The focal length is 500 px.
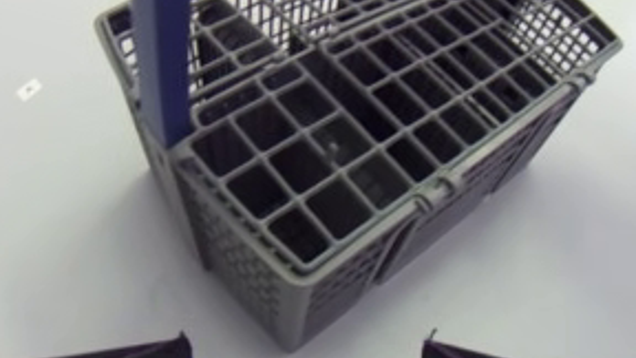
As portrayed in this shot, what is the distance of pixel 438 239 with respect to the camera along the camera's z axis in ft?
0.945

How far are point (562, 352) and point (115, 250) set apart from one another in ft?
0.876

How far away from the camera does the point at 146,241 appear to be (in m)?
0.272

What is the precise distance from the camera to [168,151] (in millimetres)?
167

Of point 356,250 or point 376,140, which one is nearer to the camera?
point 356,250

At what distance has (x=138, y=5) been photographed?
0.414 feet

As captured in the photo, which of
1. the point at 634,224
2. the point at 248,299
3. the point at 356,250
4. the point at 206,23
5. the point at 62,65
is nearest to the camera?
the point at 356,250

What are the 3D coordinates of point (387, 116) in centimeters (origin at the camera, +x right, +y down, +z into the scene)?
(2.5, -2.3, 17.8)

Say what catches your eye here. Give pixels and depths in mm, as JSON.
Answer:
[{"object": "basket", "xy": [354, 82], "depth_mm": 186}]

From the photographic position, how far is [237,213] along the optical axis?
15.6 centimetres

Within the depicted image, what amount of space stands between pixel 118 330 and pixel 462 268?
0.648ft

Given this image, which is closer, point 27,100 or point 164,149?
point 164,149

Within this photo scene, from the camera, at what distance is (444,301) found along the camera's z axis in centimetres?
26.9

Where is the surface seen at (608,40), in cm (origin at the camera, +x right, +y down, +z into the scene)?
(15.1, -7.6, 22.4)

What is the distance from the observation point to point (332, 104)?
179 millimetres

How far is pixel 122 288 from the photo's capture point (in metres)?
0.256

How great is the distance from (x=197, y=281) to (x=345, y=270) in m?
0.124

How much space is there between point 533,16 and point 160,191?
9.20 inches
